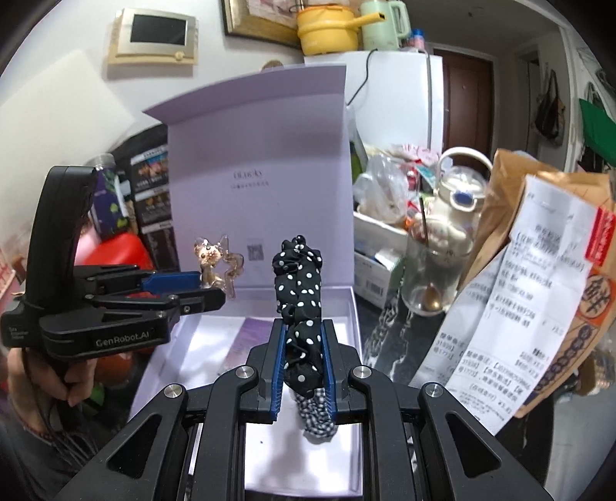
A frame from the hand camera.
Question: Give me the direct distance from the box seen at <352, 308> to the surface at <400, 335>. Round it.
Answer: 8 centimetres

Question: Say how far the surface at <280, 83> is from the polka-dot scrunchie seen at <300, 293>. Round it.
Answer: About 21 centimetres, straight-line.

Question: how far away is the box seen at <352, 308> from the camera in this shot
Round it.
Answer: Depth: 25 centimetres.

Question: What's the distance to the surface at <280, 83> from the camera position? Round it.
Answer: I'd estimate 19 centimetres.

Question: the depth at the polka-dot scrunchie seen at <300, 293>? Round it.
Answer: Somewhere near 13 centimetres.

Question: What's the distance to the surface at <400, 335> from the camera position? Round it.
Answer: Estimated at 27 centimetres.

